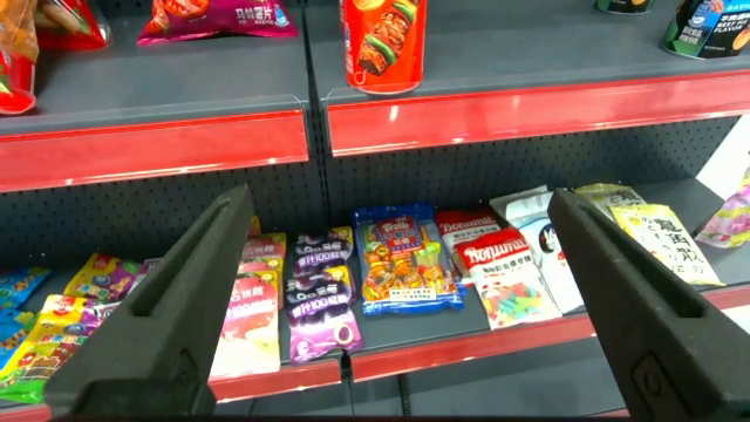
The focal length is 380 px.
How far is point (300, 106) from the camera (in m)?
0.283
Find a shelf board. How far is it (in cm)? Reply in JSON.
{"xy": [176, 107], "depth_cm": 28.2}
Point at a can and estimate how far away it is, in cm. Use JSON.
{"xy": [383, 22], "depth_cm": 26.7}
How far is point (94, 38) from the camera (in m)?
0.403
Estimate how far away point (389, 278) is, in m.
0.636
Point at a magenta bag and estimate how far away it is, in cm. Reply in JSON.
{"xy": [185, 19], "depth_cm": 39.4}
